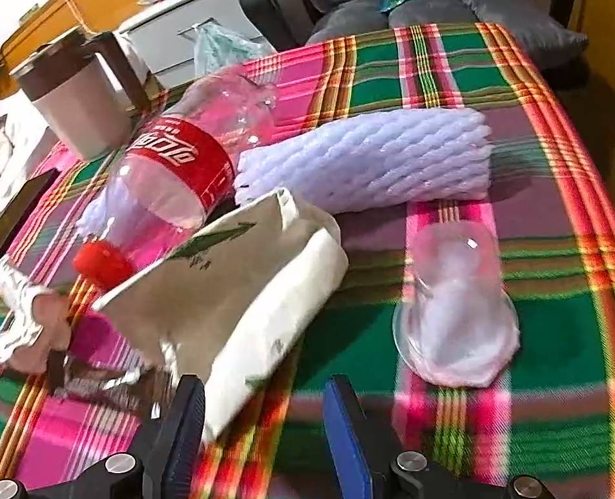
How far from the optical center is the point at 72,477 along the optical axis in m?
0.133

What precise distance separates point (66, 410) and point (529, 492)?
198 mm

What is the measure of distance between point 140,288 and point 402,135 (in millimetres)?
120

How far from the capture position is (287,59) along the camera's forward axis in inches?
13.98

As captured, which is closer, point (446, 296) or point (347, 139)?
point (446, 296)

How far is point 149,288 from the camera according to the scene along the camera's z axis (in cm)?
13.7

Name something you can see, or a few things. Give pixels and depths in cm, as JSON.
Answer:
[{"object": "bottle", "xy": [172, 172], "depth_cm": 18.3}]

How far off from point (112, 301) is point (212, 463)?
7.1 cm

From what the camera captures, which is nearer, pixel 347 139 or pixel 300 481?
pixel 300 481

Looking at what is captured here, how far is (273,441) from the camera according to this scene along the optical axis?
12.5 cm

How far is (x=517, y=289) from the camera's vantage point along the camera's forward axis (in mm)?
133

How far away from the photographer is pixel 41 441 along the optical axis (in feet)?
0.497

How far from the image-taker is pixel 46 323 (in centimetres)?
17.5

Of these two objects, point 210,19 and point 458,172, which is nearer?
point 458,172

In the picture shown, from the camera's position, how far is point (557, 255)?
0.136m

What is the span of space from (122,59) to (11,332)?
265mm

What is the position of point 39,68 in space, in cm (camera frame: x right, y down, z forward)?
(-24.7, -18.4, 28.8)

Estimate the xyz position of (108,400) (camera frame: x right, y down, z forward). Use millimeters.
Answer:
(-83, 63, 144)
